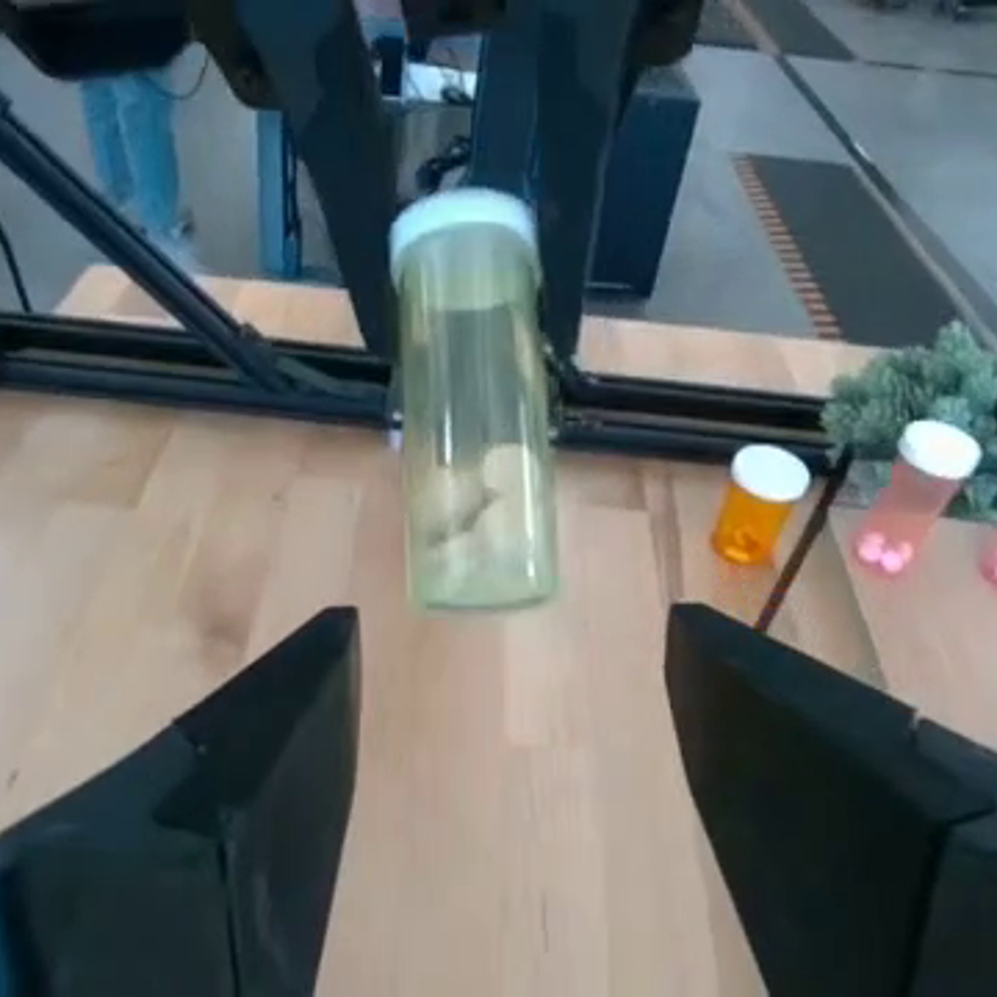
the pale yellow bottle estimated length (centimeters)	6.6
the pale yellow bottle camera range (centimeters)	12.9
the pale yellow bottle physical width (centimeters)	2.2
